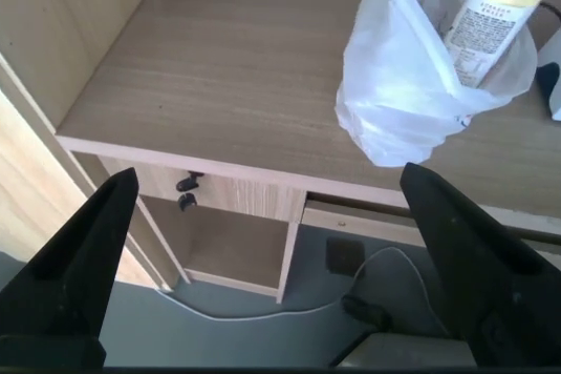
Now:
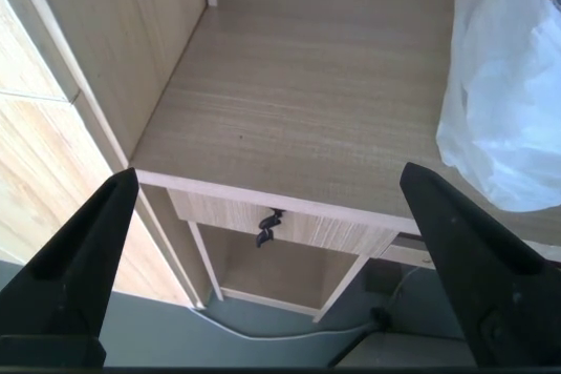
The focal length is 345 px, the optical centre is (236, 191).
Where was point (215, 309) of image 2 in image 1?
[182, 292]
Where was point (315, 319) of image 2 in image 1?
[277, 300]
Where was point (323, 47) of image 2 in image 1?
[247, 28]
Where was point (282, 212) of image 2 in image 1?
[199, 175]
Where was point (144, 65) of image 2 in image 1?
[68, 41]
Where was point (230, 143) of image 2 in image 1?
[150, 112]
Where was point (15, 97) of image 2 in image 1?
out of view
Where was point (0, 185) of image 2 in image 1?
out of view
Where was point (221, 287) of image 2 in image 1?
[185, 268]
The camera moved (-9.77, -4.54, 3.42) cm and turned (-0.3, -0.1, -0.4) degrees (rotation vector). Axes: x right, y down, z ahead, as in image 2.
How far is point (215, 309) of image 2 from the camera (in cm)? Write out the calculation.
Same point in image 1: (182, 292)
Lens distortion: small
Without the rotation = (182, 292) rotated by (0.3, 0.1, 0.4) degrees = (182, 290)
Disparity in x = 182 - 215 = -33 px
Pixels from centre = 182 - 236 = -54 px
Depth = (focal length · move right - pixels from centre · move ahead) / disparity = (345 · (-9.77) - (-54) · 3.42) / (-33) = (-3370.65 - (-184.68)) / (-33) = -3185.97 / (-33) = 96.5 cm
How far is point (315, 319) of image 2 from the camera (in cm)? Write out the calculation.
Same point in image 1: (277, 300)
Lens distortion: small
Without the rotation = (277, 300) rotated by (0.3, 0.1, 0.4) degrees = (277, 298)
Disparity in x = 277 - 315 = -38 px
Pixels from centre = 277 - 236 = 41 px
Depth = (focal length · move right - pixels from centre · move ahead) / disparity = (345 · (-9.77) - 41 · 3.42) / (-38) = (-3370.65 - 140.22) / (-38) = -3510.87 / (-38) = 92.4 cm
